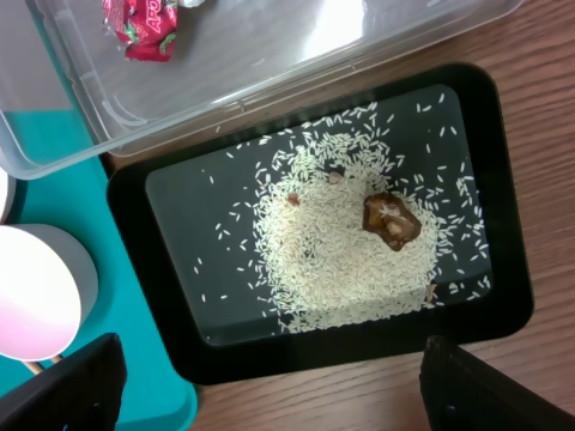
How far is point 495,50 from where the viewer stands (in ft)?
0.86

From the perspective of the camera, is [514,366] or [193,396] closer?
[514,366]

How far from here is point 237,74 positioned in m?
0.29

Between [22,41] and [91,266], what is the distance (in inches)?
7.09

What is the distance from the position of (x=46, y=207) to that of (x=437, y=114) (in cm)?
33.0

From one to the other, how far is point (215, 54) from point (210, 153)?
0.07 metres

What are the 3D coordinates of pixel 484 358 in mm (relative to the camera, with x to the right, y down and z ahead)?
(161, 117, 323)

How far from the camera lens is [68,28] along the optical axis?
0.29 metres

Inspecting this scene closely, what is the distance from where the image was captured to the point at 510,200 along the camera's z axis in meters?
0.25

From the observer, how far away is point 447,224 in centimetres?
29.5

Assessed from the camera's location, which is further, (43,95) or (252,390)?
(252,390)

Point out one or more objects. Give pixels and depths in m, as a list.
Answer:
- wrapper [141,28]: 0.236 m

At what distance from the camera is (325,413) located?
14.04 inches

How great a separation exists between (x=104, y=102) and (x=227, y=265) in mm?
163

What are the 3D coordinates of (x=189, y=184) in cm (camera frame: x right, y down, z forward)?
(-7.9, -2.5, 31.1)

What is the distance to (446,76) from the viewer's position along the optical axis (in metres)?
0.26

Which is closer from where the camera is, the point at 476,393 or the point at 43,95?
the point at 476,393

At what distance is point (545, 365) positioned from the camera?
0.32m
